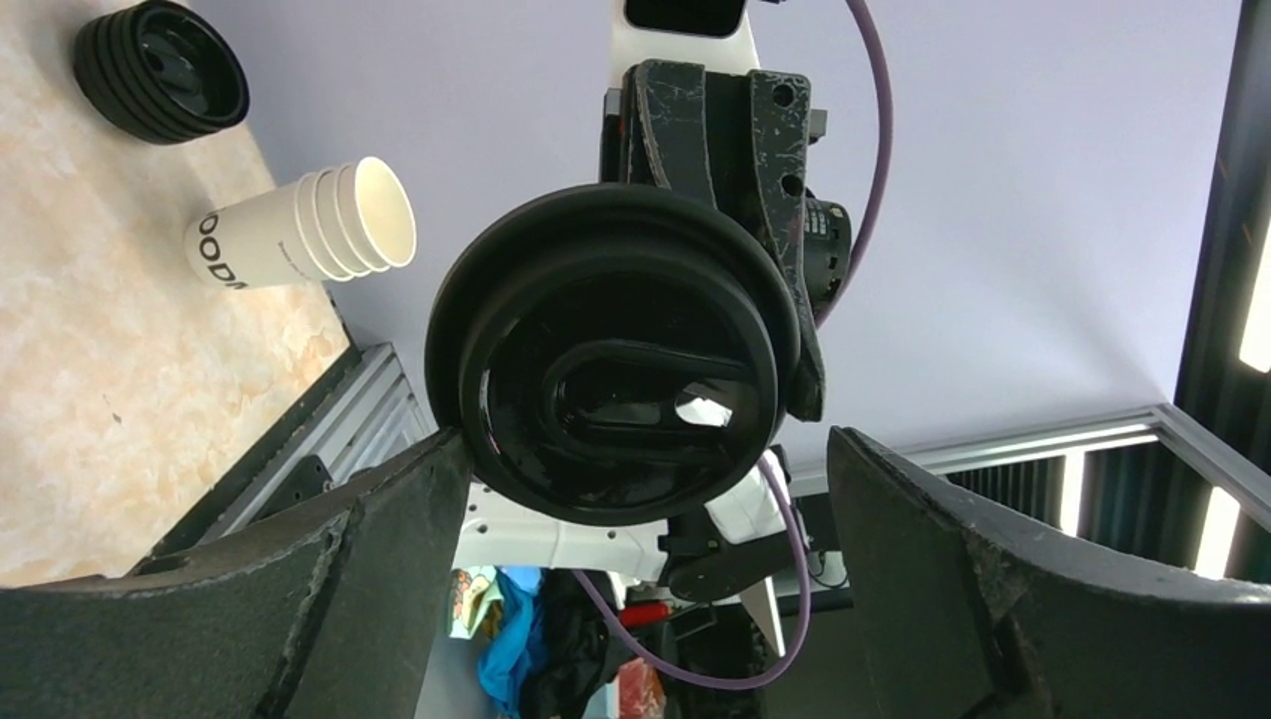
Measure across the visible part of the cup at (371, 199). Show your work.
Actual size ≈ 8.5 cm
Opposite edges: (358, 160), (393, 265)
Size in the image = √((393 - 358)² + (265 - 160)²) = 111 px
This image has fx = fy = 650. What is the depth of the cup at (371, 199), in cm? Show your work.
Depth = focal length · actual size / size in the image = 650 · 8.5 / 111 = 49.8 cm
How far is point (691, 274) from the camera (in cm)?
13.4
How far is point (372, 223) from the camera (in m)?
0.53
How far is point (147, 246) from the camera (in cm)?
48.1
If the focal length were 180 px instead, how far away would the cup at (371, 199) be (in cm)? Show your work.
Depth = focal length · actual size / size in the image = 180 · 8.5 / 111 = 13.8 cm
